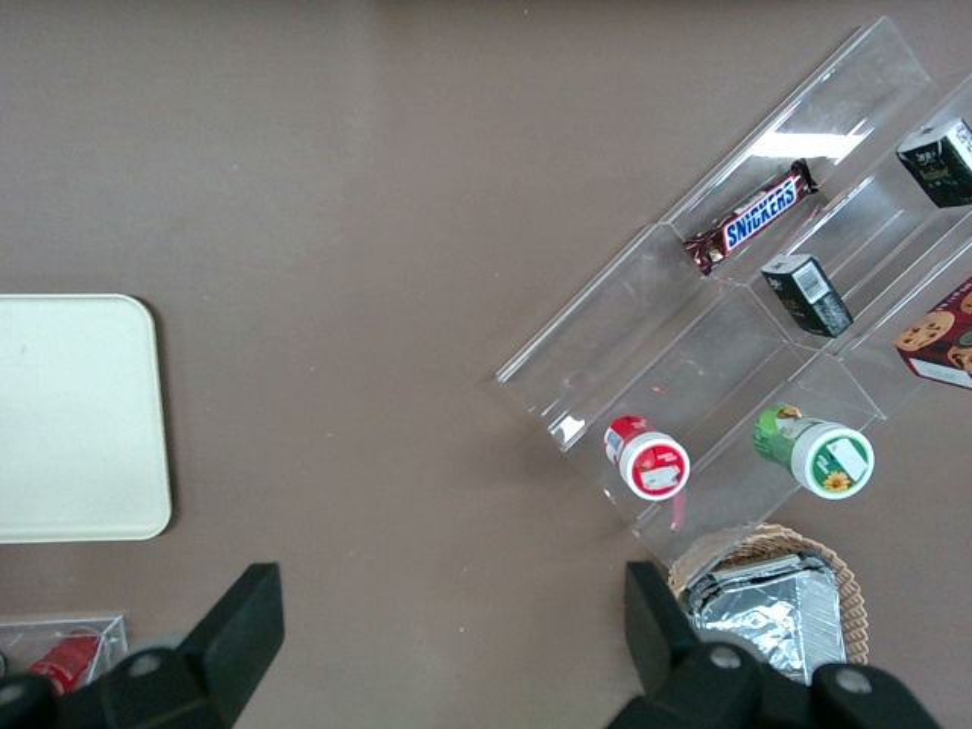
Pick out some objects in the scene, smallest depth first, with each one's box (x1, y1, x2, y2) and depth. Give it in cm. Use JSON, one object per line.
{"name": "white green plastic jar", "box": [753, 404, 875, 500], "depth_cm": 42.5}
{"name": "small black box", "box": [761, 255, 854, 337], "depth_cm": 47.3}
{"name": "chocolate bar", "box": [683, 159, 817, 275], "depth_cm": 55.2}
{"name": "clear plastic container", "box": [498, 225, 721, 448], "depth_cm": 61.4}
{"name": "clear plastic display rack", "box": [497, 18, 972, 582], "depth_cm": 61.9}

